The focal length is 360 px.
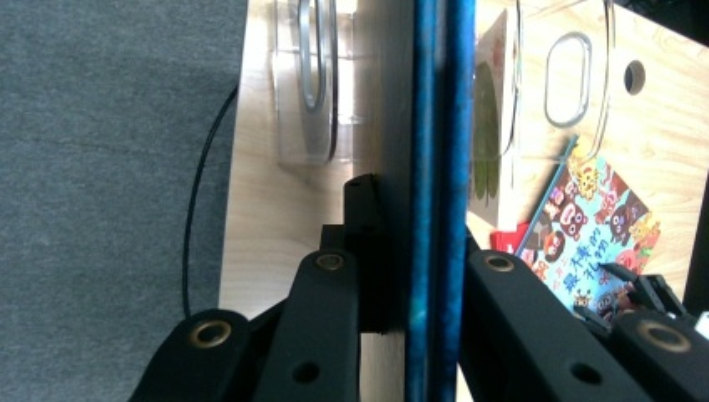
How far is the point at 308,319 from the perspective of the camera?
0.200ft

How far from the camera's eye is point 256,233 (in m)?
0.340

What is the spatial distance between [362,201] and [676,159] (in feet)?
2.395

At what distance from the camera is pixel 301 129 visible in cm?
34.2

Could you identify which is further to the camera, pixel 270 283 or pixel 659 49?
pixel 659 49

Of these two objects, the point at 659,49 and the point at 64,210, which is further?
the point at 64,210

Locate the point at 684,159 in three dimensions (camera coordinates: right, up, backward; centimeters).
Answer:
(55.8, 6.9, -60.8)

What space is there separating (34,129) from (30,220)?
0.197 m

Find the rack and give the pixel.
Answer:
(313,92)

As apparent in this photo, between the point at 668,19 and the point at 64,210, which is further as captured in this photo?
the point at 668,19

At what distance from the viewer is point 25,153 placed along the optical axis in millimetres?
773

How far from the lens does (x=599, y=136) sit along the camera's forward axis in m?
0.296

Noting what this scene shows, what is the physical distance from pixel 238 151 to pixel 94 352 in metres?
0.857

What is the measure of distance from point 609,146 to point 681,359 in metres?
0.587

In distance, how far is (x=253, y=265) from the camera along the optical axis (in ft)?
1.124

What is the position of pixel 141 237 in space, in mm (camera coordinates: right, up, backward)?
(-519, -88, -880)

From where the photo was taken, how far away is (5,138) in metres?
0.758

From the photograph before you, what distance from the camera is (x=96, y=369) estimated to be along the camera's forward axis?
87.3 cm

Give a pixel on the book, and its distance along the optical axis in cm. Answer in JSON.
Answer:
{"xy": [435, 151], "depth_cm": 6.1}
